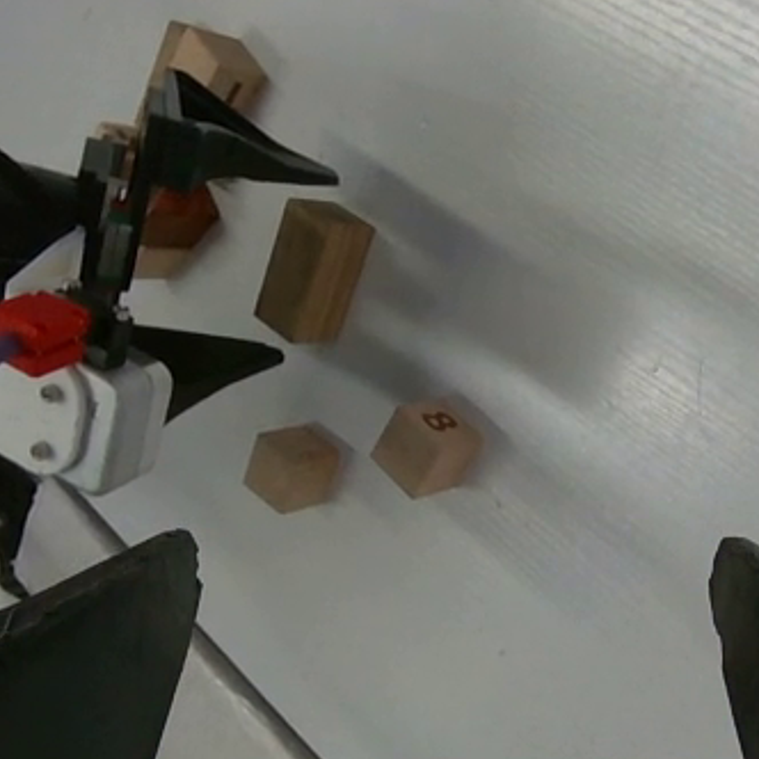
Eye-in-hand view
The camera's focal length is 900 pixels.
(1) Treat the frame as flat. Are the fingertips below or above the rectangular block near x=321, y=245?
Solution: The fingertips appear below the rectangular block near x=321, y=245 in the frame.
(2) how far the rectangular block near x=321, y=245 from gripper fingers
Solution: The rectangular block near x=321, y=245 is 273 mm away.
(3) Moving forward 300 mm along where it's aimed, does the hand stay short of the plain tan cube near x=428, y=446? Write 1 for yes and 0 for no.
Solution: 0
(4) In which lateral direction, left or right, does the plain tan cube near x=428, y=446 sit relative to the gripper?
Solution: The plain tan cube near x=428, y=446? left.
